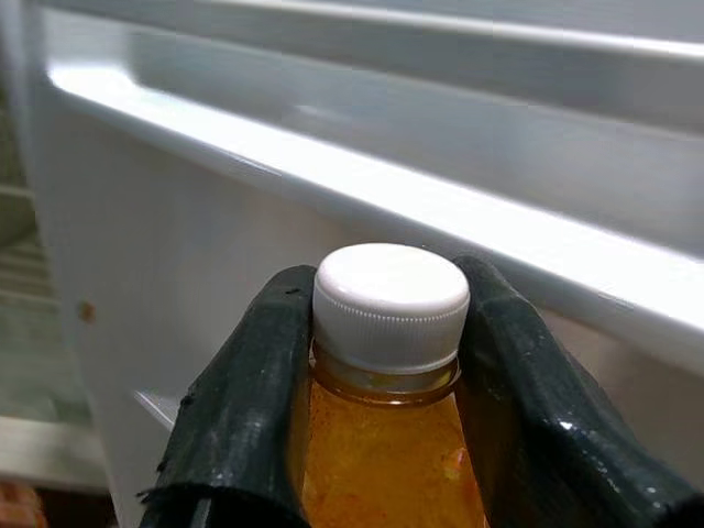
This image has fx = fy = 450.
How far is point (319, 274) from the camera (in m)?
0.081
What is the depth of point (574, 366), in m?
0.063
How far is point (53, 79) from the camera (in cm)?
21.8
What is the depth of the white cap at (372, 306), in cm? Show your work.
Actual size ≈ 2.6 cm
Edges: (314, 301), (464, 316)
Apparent size = √((464 - 314)² + (316 - 301)²) = 151 px
Distance = focal length × actual size / apparent size = 450 × 2.6 / 151 = 7.7 cm
